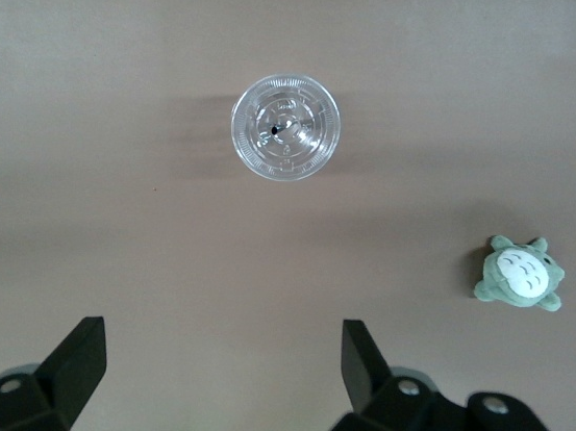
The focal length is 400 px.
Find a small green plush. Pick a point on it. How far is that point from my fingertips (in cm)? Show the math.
Where the fingertips would meet: at (228, 329), depth ≈ 16.4 cm
Small green plush: at (521, 275), depth ≈ 50.3 cm
Ahead = object depth - fingertip depth = 50.3 - 16.4 = 33.9 cm
Right of the fingertips ≈ 34.7 cm
Down from the fingertips ≈ 5.7 cm
Distance = √(ahead² + right² + down²) = √(33.9² + 34.7² + 5.7²) = 48.8 cm
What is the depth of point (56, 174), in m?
0.515
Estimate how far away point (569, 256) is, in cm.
56.7
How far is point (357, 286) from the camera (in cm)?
56.9
